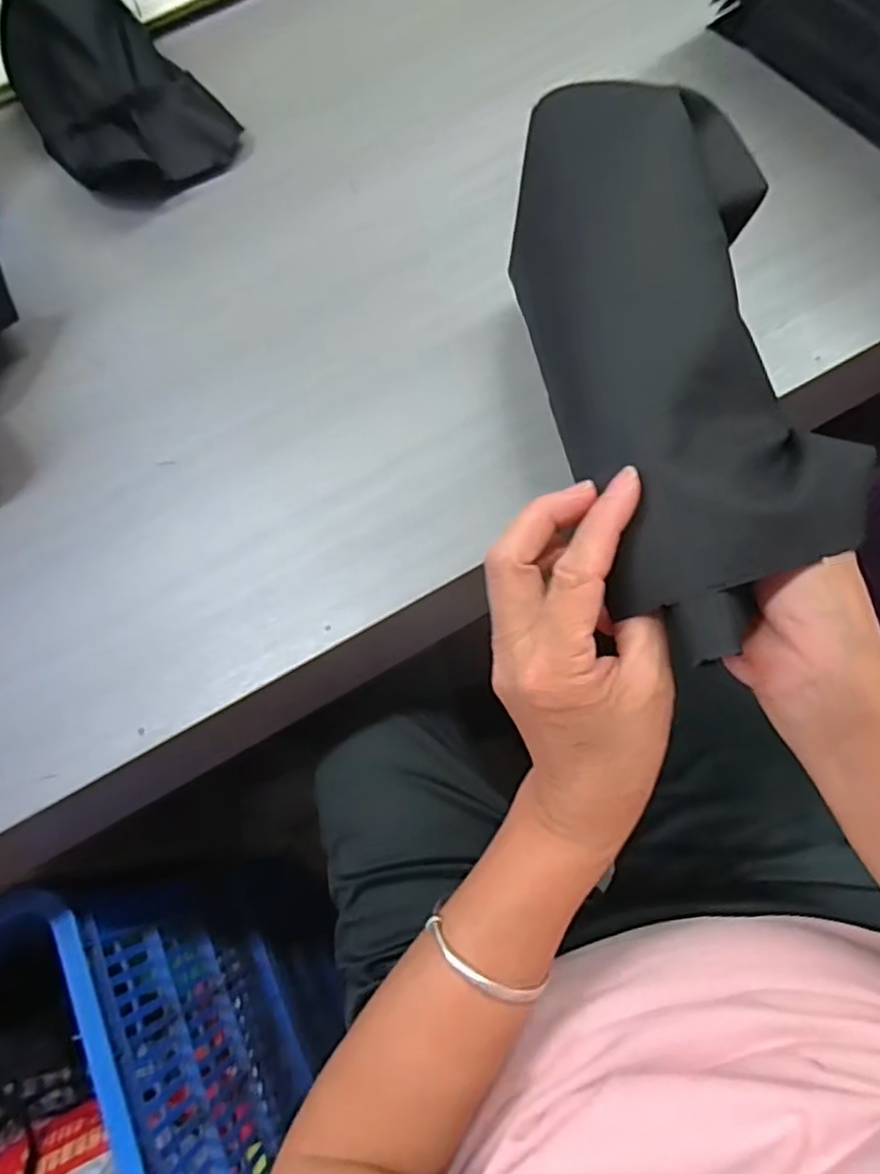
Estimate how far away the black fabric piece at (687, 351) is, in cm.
32.2
